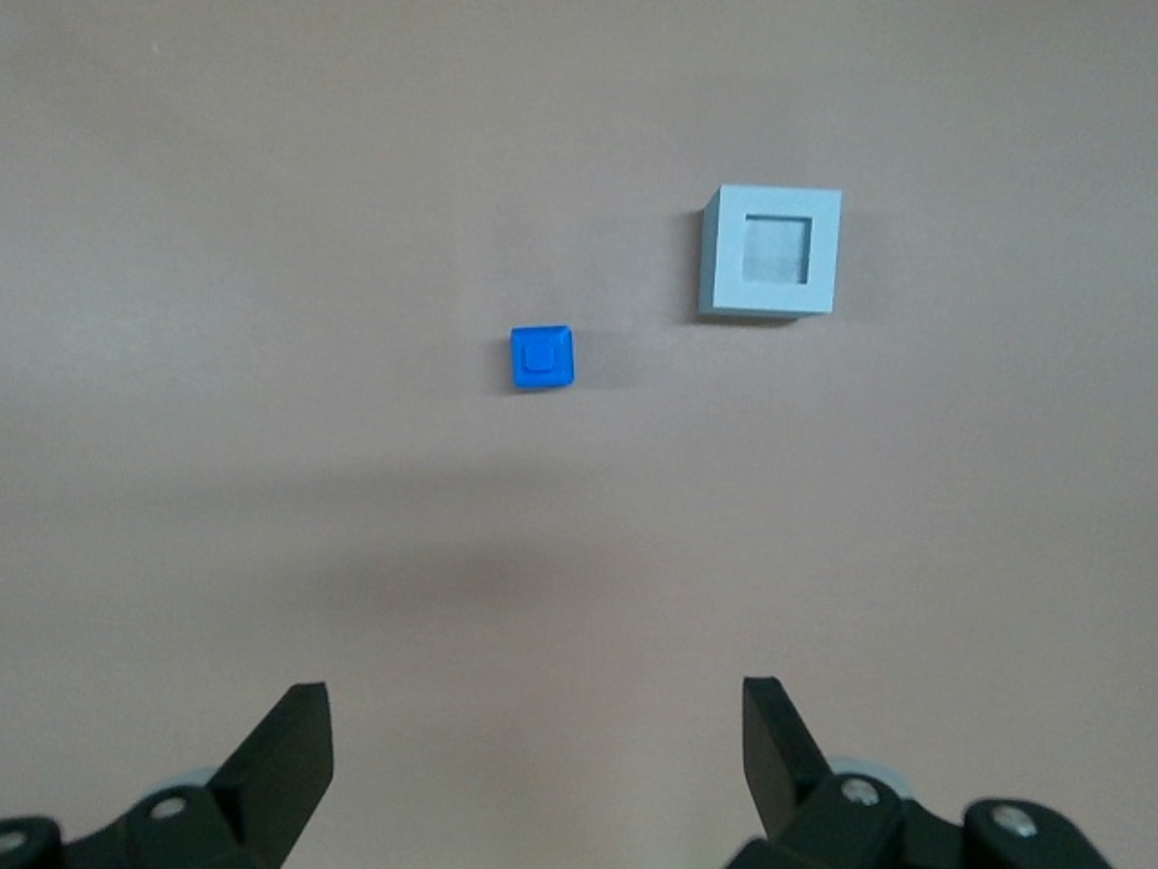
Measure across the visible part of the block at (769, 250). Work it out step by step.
Actual size ≈ 9.6 cm
Endpoints: (765, 317), (773, 187)
Size in the image = sqrt((773 - 765)^2 + (317 - 187)^2) = 130 px
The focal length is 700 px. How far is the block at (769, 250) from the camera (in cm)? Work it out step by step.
Distance from the camera = focal length * actual size / size in the image = 700 * 9.6 / 130 = 51.7 cm
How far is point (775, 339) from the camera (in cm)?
60.6
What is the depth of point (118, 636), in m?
0.63
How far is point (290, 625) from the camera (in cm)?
63.1
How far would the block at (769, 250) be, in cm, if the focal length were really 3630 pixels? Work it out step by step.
Distance from the camera = focal length * actual size / size in the image = 3630 * 9.6 / 130 = 268.1 cm
